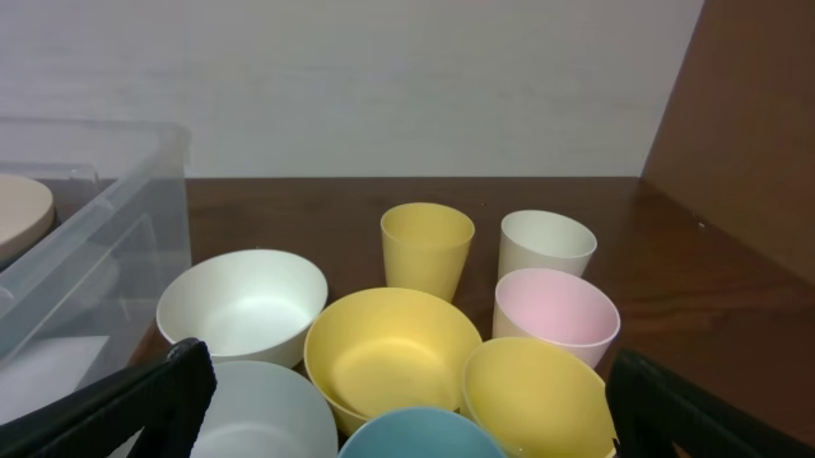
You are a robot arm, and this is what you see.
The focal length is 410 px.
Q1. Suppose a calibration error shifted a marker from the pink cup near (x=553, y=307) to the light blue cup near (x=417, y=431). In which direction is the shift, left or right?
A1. left

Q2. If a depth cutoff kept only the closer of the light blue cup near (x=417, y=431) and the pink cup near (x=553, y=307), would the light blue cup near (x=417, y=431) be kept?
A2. yes

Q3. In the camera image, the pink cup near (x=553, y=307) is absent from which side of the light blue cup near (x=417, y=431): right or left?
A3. left

